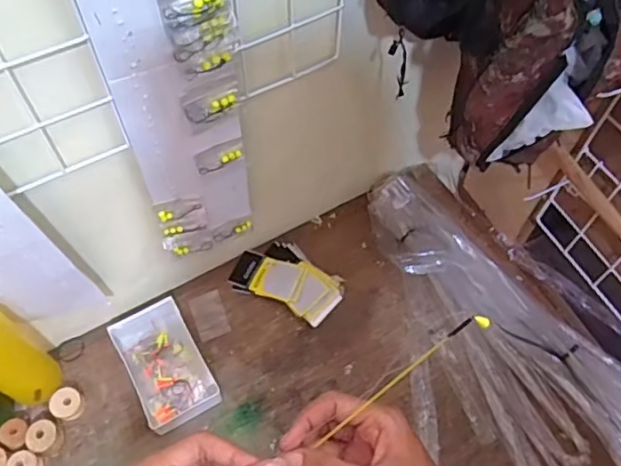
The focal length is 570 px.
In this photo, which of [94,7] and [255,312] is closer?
[94,7]

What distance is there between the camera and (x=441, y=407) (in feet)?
2.156

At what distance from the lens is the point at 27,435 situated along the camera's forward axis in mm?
624

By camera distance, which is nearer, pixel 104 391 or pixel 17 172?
pixel 17 172

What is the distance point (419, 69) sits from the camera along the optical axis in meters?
0.661

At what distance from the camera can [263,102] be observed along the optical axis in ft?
1.792

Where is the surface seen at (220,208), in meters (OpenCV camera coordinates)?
(-0.096, -0.026, 0.613)

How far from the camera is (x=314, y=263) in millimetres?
761

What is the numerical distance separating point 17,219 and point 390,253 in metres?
0.442

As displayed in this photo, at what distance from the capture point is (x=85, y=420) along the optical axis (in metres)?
0.655

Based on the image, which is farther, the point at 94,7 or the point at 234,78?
the point at 234,78

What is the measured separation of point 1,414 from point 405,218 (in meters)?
0.530

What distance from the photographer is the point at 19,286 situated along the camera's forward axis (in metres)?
0.555

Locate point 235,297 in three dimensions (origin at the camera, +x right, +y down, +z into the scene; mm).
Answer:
(-95, 82, 732)

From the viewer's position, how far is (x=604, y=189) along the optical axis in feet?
2.168

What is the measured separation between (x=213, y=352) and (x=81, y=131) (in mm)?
328

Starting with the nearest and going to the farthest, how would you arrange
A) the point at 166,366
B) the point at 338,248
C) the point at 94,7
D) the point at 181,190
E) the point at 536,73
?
the point at 94,7 < the point at 536,73 < the point at 181,190 < the point at 166,366 < the point at 338,248

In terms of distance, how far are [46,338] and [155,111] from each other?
14.27 inches

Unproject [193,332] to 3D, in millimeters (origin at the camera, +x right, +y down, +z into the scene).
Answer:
(-146, 123, 713)

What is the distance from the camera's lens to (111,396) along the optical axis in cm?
67.7

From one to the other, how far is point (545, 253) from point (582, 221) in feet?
0.416

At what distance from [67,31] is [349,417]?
32.9 cm

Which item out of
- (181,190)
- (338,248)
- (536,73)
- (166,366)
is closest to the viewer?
(536,73)
